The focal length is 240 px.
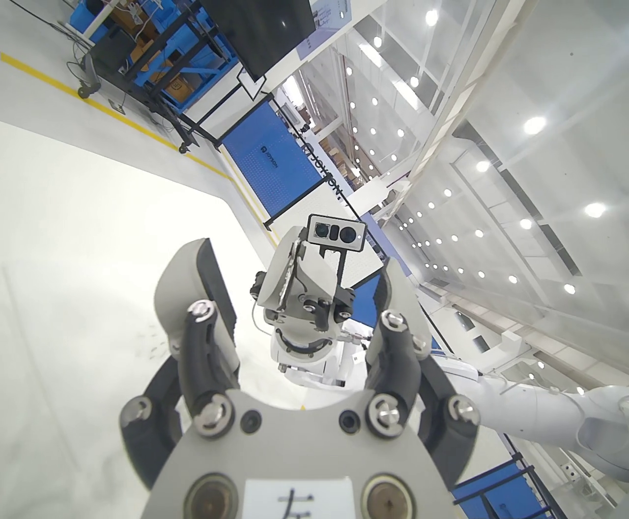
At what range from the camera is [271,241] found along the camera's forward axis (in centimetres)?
327.1

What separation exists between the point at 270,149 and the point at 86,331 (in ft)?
11.44

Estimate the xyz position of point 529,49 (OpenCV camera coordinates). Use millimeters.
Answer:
(2477, -2320, 2241)

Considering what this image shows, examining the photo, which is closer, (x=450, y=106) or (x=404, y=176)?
(x=450, y=106)

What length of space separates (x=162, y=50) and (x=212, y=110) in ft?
2.49

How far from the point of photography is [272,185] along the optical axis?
3343 millimetres

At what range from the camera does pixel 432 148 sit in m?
4.30

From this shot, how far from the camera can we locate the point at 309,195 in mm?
3230

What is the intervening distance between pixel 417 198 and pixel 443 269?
82.36 inches

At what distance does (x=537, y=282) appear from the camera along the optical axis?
14.085 ft

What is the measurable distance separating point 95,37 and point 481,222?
6358 millimetres

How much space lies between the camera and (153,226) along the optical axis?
15.78 inches

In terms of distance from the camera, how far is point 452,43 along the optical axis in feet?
9.76

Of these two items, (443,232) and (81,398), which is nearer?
(81,398)

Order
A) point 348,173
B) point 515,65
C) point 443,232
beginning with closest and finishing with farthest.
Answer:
point 515,65 → point 443,232 → point 348,173

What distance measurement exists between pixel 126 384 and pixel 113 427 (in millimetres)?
42

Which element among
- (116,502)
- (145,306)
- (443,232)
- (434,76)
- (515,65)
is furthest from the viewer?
(443,232)

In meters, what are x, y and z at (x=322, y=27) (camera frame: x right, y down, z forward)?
(0.203, -2.841, 2.711)

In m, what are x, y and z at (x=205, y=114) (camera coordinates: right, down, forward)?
(-1.286, -1.864, 2.934)

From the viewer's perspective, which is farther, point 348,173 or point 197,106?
point 348,173

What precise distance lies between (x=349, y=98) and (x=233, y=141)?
406.0 cm

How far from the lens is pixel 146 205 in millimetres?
414

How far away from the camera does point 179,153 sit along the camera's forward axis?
226.8 centimetres
